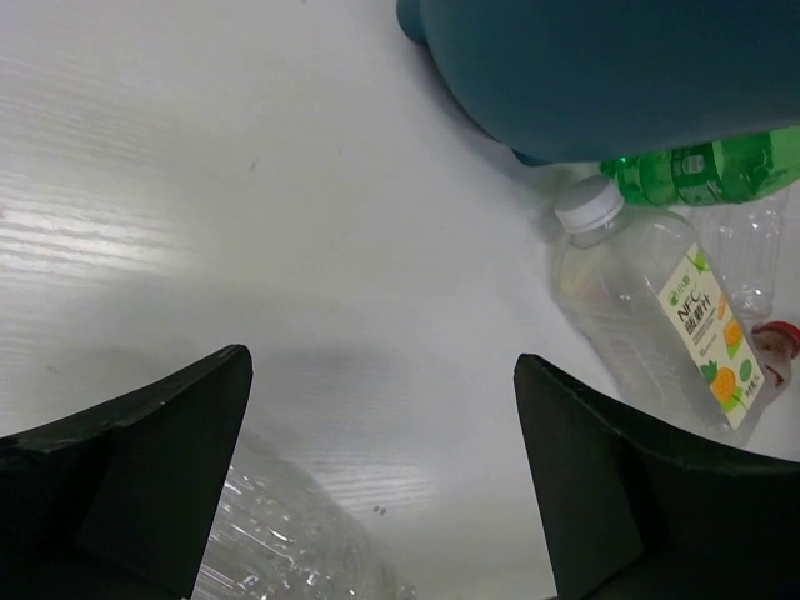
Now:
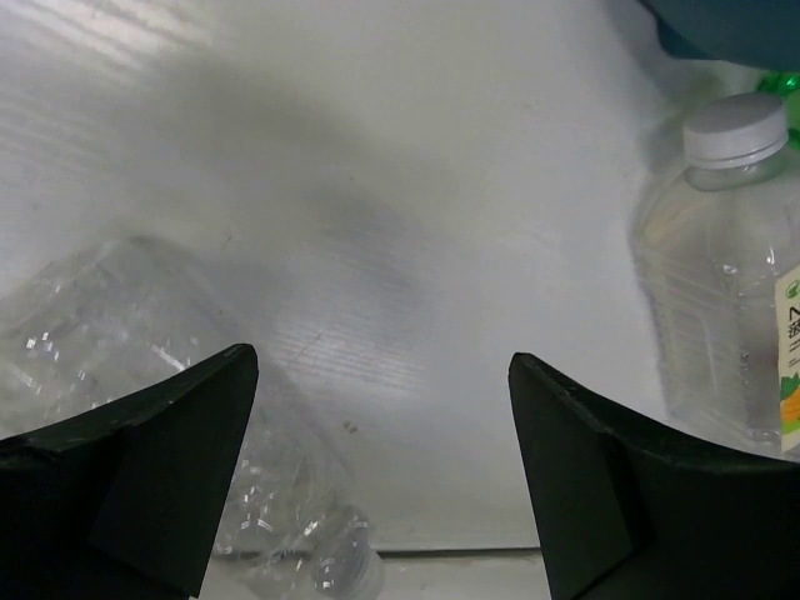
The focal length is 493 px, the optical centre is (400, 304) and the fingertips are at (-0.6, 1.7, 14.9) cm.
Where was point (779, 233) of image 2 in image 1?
[646, 263]
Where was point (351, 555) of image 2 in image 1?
out of view
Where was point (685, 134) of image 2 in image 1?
[558, 214]
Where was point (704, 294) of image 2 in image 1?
[618, 321]
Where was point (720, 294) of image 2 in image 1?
[628, 317]
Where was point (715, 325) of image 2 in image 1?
[637, 342]
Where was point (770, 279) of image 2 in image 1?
[653, 296]
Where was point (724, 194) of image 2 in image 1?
[600, 246]
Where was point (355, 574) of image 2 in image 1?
out of view
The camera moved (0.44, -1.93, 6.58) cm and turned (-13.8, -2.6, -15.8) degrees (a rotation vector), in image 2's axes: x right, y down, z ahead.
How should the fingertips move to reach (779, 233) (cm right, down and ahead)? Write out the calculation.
Same point in image 1: (646, 263)
Lens distortion: small
Without the rotation = (646, 263) rotated by (13.8, 2.6, 15.8) degrees = (702, 215)
Parallax in x = 702 − 779 = -77 px
Pixels from centre = 702 − 400 = 302 px
Depth = (focal length × move right − pixels from centre × move ahead) ÷ parallax = (493 × 0.44 − 302 × 6.58) ÷ (-77) = (216.92 − 1987.16) ÷ (-77) = -1770.24 ÷ (-77) = 23.0 cm
Right of the camera ≈ 18.0 cm
Down from the camera ≈ -3.4 cm
From the fingertips = (right, down, depth) − fingertips = (18.0, -3.4, 23.0) − (-0.6, 1.7, 14.9) = (18.6, -5.1, 8.1) cm
Between the fingers? no
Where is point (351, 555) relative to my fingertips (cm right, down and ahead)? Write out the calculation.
Same point in image 1: out of view, so can't triangulate
Estimated depth ≈ 28.7 cm
Right of the camera ≈ -2.8 cm
Down from the camera ≈ 14.8 cm
From the fingertips = (right, down, depth) − fingertips = (-2.8, 14.8, 28.7) − (-0.6, 1.7, 14.9) = (-2.2, 13.1, 13.8) cm
Between the fingers? no
